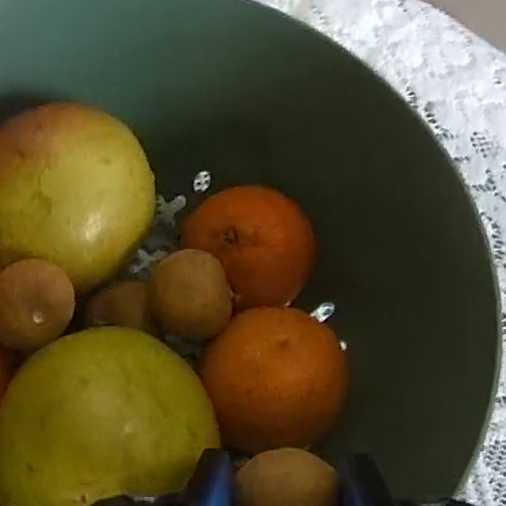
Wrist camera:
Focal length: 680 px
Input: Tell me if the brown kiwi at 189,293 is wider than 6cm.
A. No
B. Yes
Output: A
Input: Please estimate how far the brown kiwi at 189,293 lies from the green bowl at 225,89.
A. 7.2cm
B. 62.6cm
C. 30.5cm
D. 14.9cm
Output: A
